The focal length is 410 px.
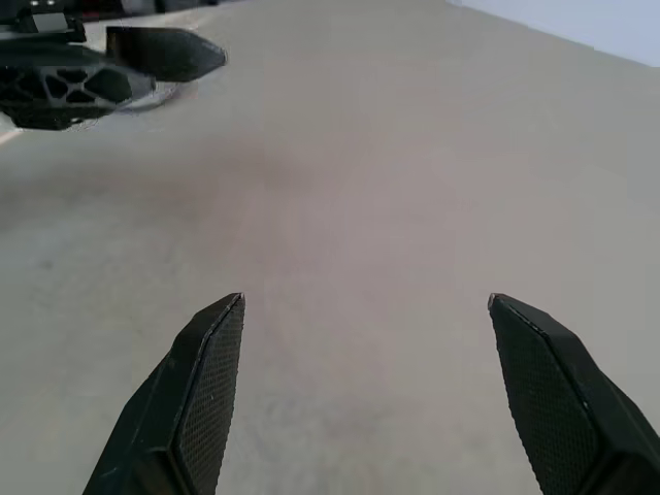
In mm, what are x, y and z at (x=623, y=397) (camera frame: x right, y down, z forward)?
(50, 25, 68)

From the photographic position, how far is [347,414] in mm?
181

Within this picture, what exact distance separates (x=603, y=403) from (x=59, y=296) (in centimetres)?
27.5

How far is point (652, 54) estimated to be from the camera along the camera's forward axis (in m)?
0.538

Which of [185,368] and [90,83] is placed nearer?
[185,368]

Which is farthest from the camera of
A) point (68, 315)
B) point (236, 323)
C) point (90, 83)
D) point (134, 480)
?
point (68, 315)

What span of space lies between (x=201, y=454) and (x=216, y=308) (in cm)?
3.2

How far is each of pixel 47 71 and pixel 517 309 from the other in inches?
7.03

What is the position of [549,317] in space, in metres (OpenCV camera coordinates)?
(0.049, 0.015, 0.088)

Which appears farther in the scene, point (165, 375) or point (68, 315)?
point (68, 315)

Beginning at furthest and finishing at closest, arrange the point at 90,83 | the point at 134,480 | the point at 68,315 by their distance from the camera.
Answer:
the point at 68,315 → the point at 90,83 → the point at 134,480

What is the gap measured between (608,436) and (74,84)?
7.53 inches

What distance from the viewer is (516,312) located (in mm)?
91

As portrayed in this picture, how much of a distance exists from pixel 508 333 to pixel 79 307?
0.781 ft

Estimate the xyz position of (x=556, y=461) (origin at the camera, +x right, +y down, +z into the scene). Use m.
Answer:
(0.042, 0.039, 0.072)

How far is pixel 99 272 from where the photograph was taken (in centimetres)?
26.0

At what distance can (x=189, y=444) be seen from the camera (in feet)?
0.215

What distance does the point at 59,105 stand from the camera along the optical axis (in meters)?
0.161

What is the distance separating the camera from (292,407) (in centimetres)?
18.7

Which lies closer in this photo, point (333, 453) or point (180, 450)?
point (180, 450)

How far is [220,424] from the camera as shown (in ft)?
0.267

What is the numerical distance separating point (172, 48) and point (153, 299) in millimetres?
138

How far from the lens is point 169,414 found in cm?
6.5
